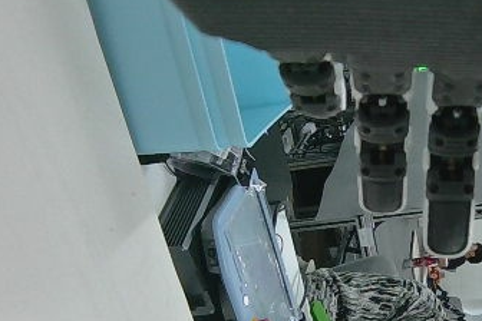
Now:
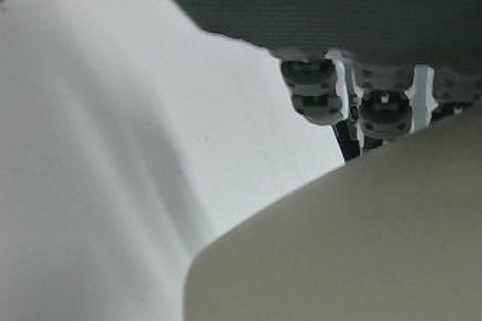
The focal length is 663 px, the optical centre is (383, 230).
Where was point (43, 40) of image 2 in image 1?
out of view
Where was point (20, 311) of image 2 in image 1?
out of view
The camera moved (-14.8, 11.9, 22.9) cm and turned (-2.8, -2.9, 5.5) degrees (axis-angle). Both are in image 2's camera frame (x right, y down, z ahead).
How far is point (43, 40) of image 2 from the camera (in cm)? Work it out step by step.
In image 1: out of view, so can't triangulate
Depth by eye ≈ 21.3 cm
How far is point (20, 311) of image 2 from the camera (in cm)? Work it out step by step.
In image 1: out of view, so can't triangulate
Depth by eye ≈ 18.1 cm
